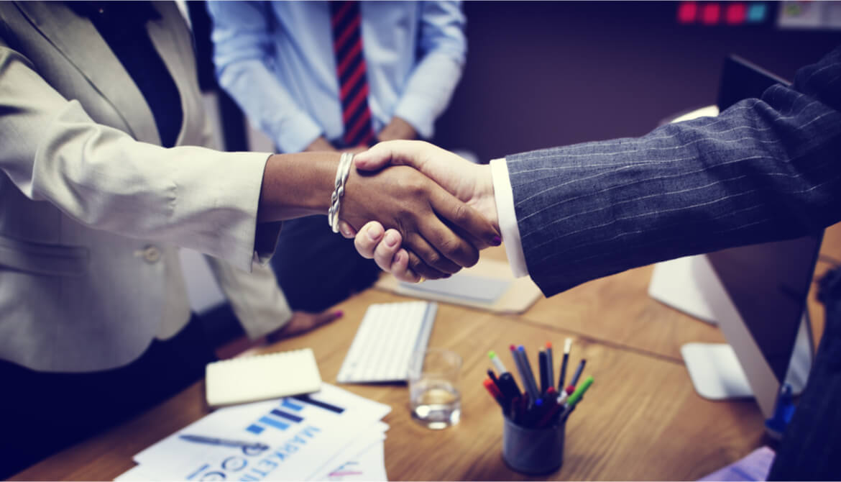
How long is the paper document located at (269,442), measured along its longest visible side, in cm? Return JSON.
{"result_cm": 25.9}

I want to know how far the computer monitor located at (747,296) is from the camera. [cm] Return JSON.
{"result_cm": 79.8}

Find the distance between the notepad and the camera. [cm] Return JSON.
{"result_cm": 81.9}

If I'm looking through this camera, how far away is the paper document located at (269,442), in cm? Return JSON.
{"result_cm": 73.9}

